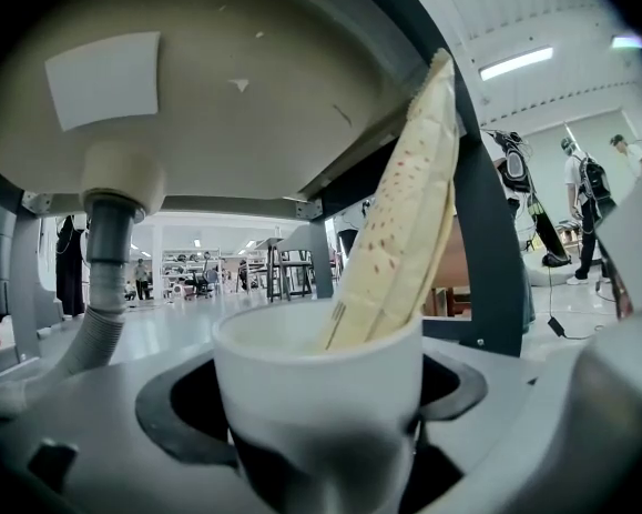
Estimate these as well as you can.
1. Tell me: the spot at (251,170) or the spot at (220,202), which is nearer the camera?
Of the spot at (251,170) and the spot at (220,202), the camera is closer to the spot at (251,170).
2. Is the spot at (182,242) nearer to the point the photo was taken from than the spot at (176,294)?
no
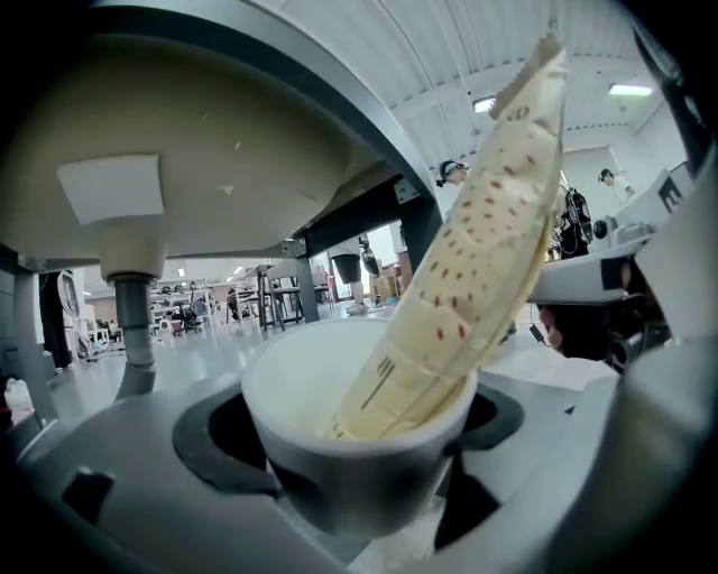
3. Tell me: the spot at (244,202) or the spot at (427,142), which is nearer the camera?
Of the spot at (244,202) and the spot at (427,142), the camera is closer to the spot at (244,202).
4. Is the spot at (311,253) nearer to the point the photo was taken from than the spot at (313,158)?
no
